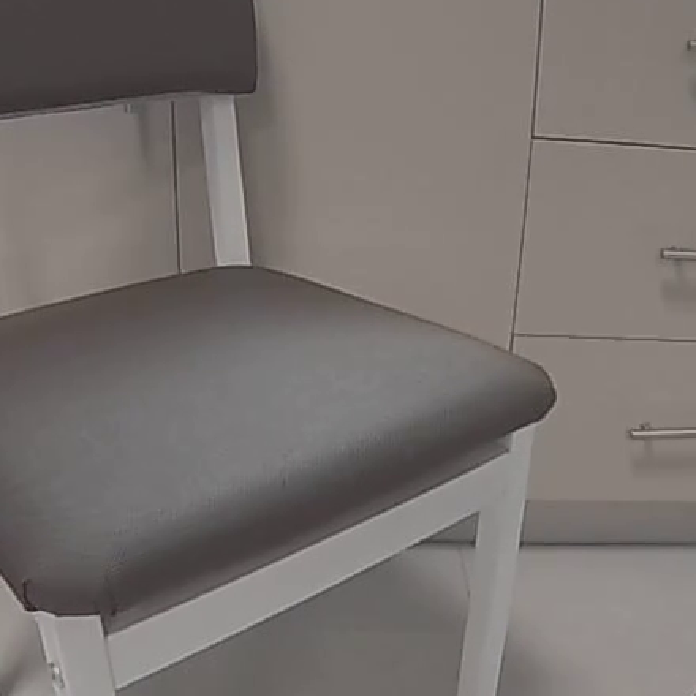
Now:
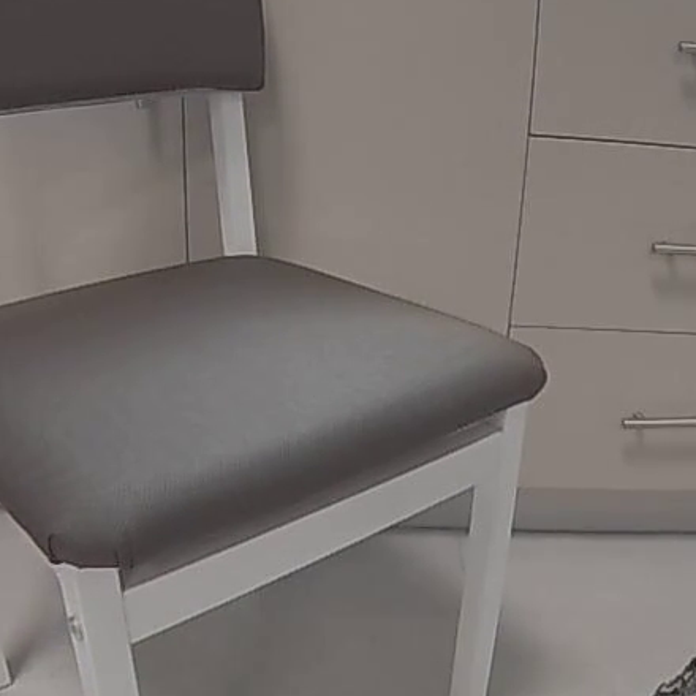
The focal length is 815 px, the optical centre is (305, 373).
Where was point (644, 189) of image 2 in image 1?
[651, 192]
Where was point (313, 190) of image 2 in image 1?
[309, 196]
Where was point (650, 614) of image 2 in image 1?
[659, 629]
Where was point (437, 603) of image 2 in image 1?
[441, 619]
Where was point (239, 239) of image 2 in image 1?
[232, 249]
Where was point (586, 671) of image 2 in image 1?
[594, 689]
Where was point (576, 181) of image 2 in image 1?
[581, 185]
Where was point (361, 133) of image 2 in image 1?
[358, 137]
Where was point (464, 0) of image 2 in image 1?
out of view
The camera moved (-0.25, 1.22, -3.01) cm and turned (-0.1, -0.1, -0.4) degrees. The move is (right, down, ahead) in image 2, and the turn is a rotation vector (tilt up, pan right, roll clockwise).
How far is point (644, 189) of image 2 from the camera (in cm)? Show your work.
Same point in image 1: (651, 192)
Lens distortion: too large to triangulate
Estimated depth ≈ 86.1 cm
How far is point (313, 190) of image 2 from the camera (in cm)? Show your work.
Same point in image 1: (309, 196)
Lens distortion: small
Corrected for the turn = (309, 196) rotated by (0.1, 0.1, 0.4) degrees = (312, 195)
Parallax in y = 195 - 190 = 5 px, too small to triangulate
Estimated depth ≈ 88.7 cm
